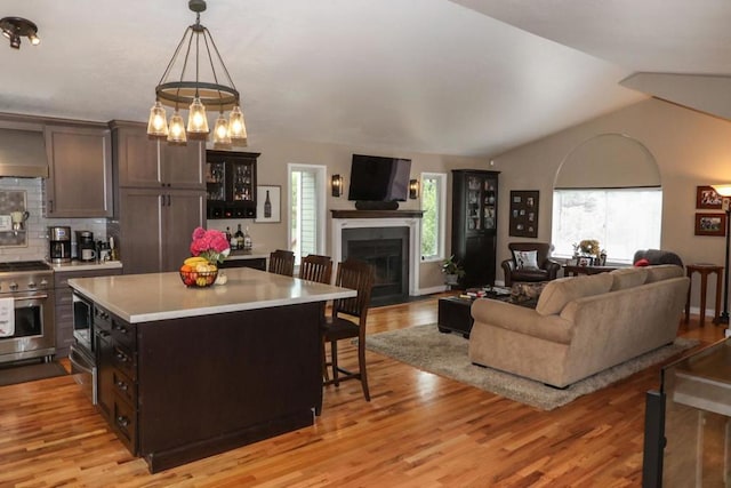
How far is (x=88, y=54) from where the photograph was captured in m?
4.45

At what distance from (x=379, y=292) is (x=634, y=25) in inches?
227

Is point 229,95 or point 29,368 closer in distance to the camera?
point 229,95

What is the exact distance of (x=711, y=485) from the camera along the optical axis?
2738 millimetres

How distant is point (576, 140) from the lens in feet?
30.0

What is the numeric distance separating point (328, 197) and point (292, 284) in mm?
3968

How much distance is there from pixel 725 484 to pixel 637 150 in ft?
22.0

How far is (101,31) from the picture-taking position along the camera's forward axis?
13.5 ft

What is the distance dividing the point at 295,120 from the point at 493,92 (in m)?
2.54

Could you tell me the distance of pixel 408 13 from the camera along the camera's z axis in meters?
4.52

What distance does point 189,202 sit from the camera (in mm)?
6102

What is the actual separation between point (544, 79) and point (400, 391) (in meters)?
4.31

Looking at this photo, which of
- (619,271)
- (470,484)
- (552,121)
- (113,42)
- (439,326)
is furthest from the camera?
(552,121)

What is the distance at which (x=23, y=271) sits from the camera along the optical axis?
5.06 meters

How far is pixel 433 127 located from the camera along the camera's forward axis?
790cm

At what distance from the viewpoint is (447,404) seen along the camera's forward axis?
167 inches

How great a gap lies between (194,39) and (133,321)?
2598 millimetres

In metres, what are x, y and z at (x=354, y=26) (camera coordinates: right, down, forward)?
(-0.09, -1.86, 4.61)

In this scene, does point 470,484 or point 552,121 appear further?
point 552,121

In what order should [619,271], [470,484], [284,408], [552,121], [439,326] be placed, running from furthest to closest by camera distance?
[552,121] → [439,326] → [619,271] → [284,408] → [470,484]

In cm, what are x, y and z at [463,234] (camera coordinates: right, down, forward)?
(174, -16, 961)

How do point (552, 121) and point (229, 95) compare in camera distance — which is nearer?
point (229, 95)

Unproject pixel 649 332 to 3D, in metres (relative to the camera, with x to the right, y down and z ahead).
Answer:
(2.86, 0.89, 5.42)
